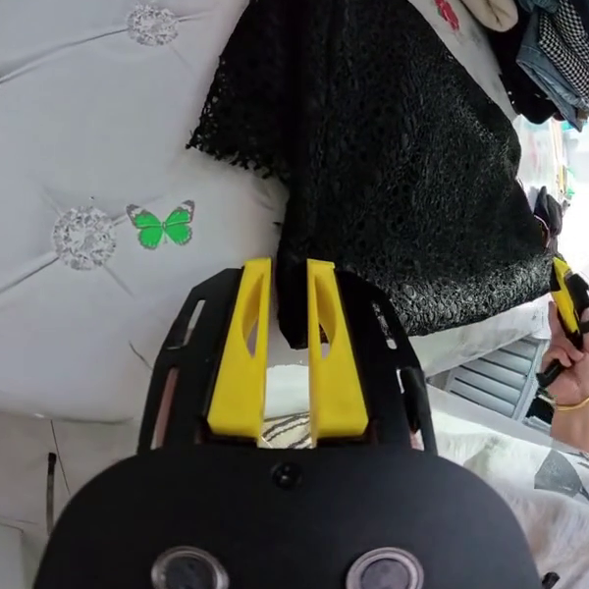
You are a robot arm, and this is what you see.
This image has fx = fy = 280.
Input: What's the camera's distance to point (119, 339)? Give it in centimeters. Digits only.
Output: 14.3
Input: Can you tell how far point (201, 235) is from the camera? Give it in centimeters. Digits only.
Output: 16.0
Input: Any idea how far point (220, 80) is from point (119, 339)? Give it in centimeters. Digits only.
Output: 17.3
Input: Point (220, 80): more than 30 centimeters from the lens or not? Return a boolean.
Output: False
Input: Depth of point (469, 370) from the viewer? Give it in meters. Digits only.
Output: 1.784
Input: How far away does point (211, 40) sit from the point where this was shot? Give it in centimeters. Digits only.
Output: 12.9
